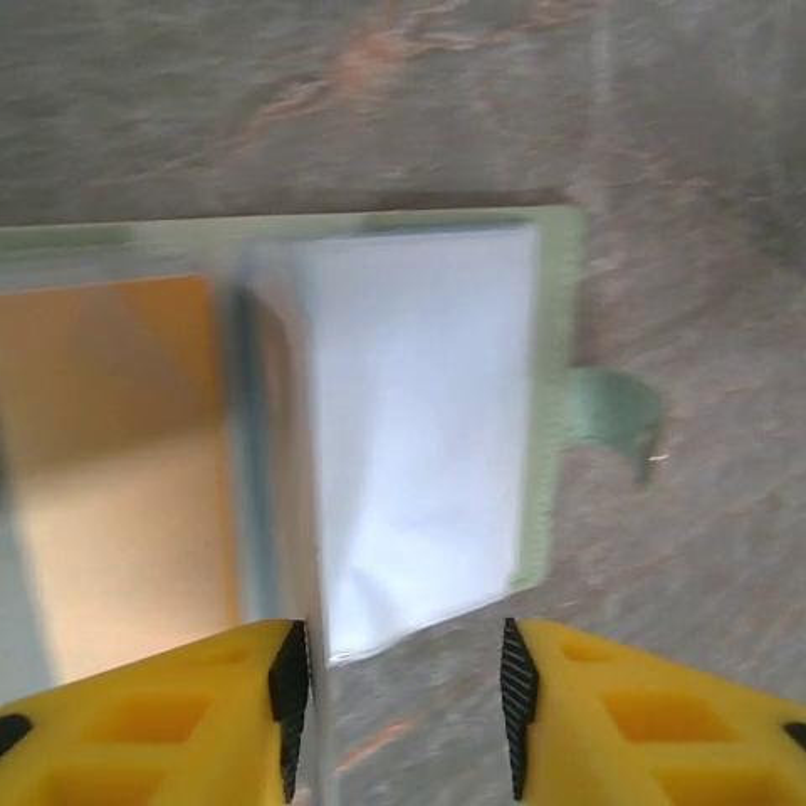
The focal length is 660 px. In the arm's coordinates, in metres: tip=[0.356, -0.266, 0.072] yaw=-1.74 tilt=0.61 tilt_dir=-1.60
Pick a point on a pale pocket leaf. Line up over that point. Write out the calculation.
Pale pocket leaf: at (410, 429)
Going straight down, the gripper lands at: (262, 506)
Error right in the image ≈ 0.035 m
Error up in the image ≈ 0.009 m
Image right, in the arm's axes = (cos(yaw), sin(yaw)) = (cos(-1.74), sin(-1.74)) = (-0.168, -0.986)
Image up, in the arm's axes = (-sin(yaw), cos(yaw)) = (0.986, -0.168)
Move = error right * image right + error up * image up = 0.035 * (-0.168, -0.986) + 0.009 * (0.986, -0.168) = (0.003, -0.036) m
New position = tip + move = (0.356, -0.266) + (0.003, -0.036) = (0.359, -0.302) m
Distance to move = sqrt(0.003^2 + (-0.036)^2) = 0.036 m
Lined up before the move (within 0.02 m)? 0.036 >= 0.02, so no
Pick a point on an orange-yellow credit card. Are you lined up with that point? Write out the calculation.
Orange-yellow credit card: at (101, 479)
Going straight down, the gripper lands at: (262, 506)
Error right in the image ≈ -0.028 m
Error up in the image ≈ 0.014 m
Image right, in the arm's axes = (cos(yaw), sin(yaw)) = (cos(-1.74), sin(-1.74)) = (-0.168, -0.986)
Image up, in the arm's axes = (-sin(yaw), cos(yaw)) = (0.986, -0.168)
Move = error right * image right + error up * image up = -0.028 * (-0.168, -0.986) + 0.014 * (0.986, -0.168) = (0.019, 0.025) m
New position = tip + move = (0.356, -0.266) + (0.019, 0.025) = (0.375, -0.241) m
Distance to move = sqrt(0.019^2 + 0.025^2) = 0.031 m
Lined up (within 0.02 m)? 0.031 >= 0.02, so no
